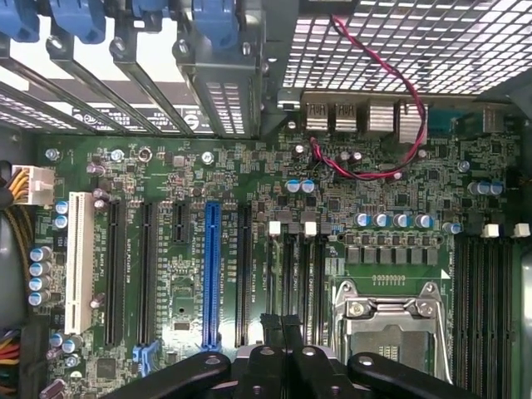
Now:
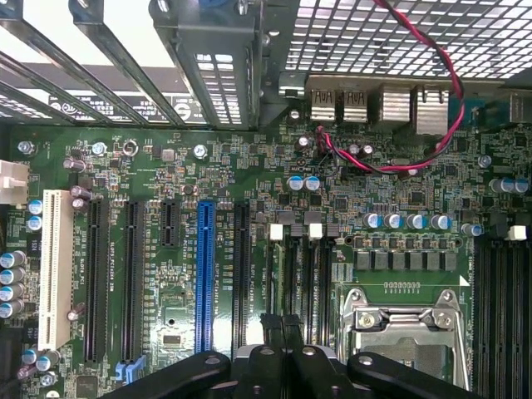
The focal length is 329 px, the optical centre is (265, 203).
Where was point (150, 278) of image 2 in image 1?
[162, 271]
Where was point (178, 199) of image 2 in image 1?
[187, 201]
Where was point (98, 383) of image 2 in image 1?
[116, 365]
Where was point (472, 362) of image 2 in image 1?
[452, 347]
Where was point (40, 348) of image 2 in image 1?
[66, 332]
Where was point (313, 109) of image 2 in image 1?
[308, 120]
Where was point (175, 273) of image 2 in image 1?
[185, 266]
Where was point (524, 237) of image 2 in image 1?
[496, 234]
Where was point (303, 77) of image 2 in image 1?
[299, 93]
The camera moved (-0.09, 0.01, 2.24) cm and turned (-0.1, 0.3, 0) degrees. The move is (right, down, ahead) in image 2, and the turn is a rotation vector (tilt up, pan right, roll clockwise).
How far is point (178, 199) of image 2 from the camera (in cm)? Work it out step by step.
Same point in image 1: (187, 201)
Lens distortion: small
Without the rotation = (187, 201) rotated by (0.1, -0.3, 0) degrees = (185, 200)
Parallax in x = 185 - 178 = 7 px, too small to triangulate
Estimated depth ≈ 19.0 cm
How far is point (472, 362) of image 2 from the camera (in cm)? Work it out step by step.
Same point in image 1: (452, 347)
Lens distortion: small
Without the rotation = (452, 347) rotated by (0.1, -0.3, 0) degrees = (450, 346)
Parallax in x = 450 - 472 = -22 px
Pixels from centre = 450 - 265 = 185 px
Depth = (focal length * move right - pixels from centre * move ahead) / parallax = (329 * (-0.09) - 185 * 2.24) / (-22) = (-29.61 - 414.4) / (-22) = -444.01 / (-22) = 20.2 cm
